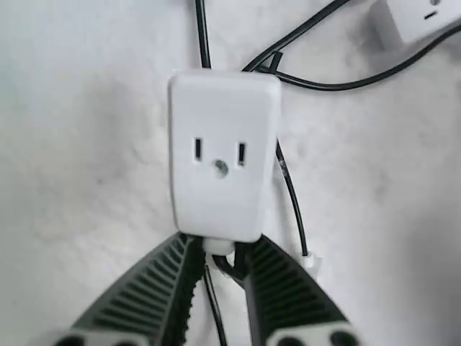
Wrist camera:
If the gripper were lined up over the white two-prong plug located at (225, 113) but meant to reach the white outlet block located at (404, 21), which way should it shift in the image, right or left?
right
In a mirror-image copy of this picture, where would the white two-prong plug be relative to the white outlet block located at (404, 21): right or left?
right
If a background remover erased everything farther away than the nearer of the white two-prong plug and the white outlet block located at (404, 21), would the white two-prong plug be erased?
no
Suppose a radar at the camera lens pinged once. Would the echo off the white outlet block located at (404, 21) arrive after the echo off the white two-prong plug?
yes
